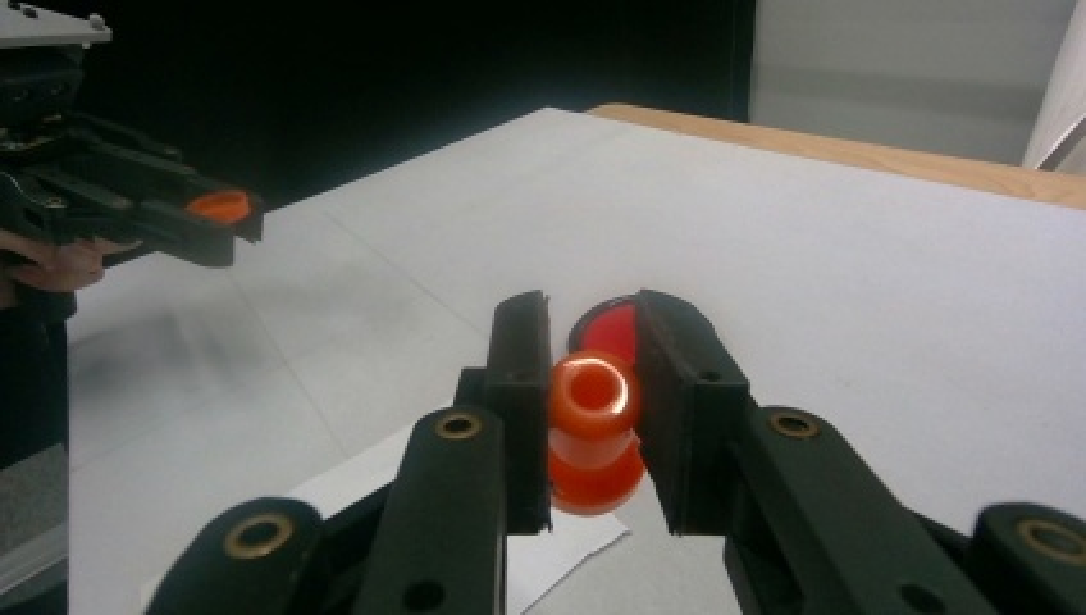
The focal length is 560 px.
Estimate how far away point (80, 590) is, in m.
0.210
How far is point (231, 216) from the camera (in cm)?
26.7
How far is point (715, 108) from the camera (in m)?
1.447
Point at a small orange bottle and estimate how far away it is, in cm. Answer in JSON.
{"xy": [592, 459], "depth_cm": 9.6}
